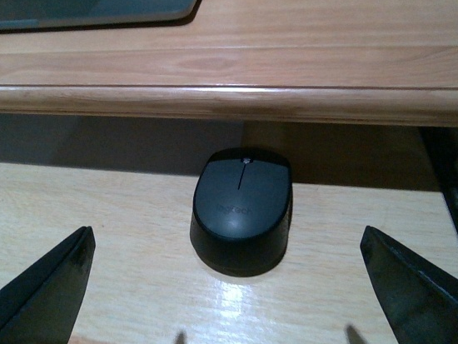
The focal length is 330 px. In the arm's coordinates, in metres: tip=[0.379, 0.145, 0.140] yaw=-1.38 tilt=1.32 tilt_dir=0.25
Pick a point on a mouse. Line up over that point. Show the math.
Mouse: pixel (241, 207)
Going straight down, the gripper lands at: (247, 343)
Offset right in the picture ≈ 0.005 m
Offset up in the picture ≈ 0.063 m
Picture right, in the arm's axes = (cos(yaw), sin(yaw)) = (cos(-1.38), sin(-1.38)) = (0.190, -0.982)
Picture up, in the arm's axes = (-sin(yaw), cos(yaw)) = (0.982, 0.190)
Move = offset right · picture right + offset up · picture up = 0.005 · (0.190, -0.982) + 0.063 · (0.982, 0.190) = (0.063, 0.007) m
Goal = tip + move = (0.379, 0.145) + (0.063, 0.007) = (0.442, 0.152) m
Length of the move = √(0.063² + 0.007²) = 0.063 m
Lined up to begin with (within 0.02 m)? 0.063 ≥ 0.02, so no
